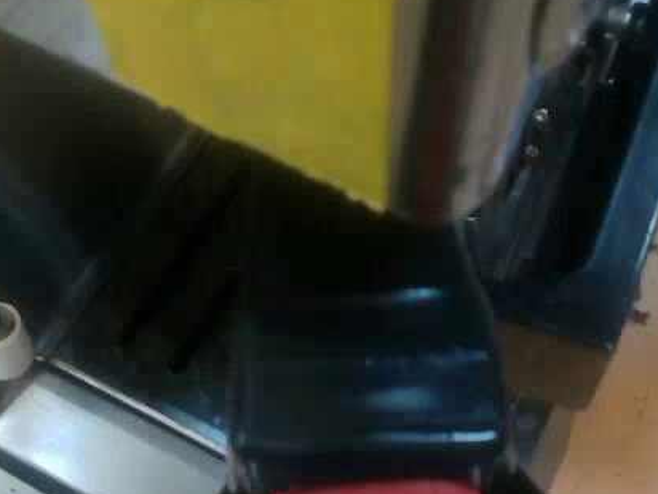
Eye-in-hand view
Operator: Depth estimate for point (403, 299), please. Use cm. Answer in JSON.
Robot: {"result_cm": 9.4}
Operator: Tell me how far into the scene point (623, 491) sits, measured from the camera. Use cm. Answer in JSON.
Robot: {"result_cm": 29.2}
Operator: Which one is deeper in the image, the espresso machine located at (507, 47) or the light tabletop located at (650, 429)? Answer in JSON.
Robot: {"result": "light tabletop"}
Operator: Is point (186, 95) in excess of 9.4 centimetres from the lens? Answer in JSON.
Robot: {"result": false}
Operator: Depth estimate for point (430, 117), please. Use cm. Answer in JSON.
Robot: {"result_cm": 6.5}
Operator: Give me the depth of point (438, 162). Use cm. Answer in JSON.
Robot: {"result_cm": 6.8}
Operator: Say the depth of point (109, 285). Use cm. Answer in JSON.
Robot: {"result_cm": 26.2}
Operator: Point (352, 344) is how far from the camera, in cm? Answer in JSON.
Robot: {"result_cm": 9.1}
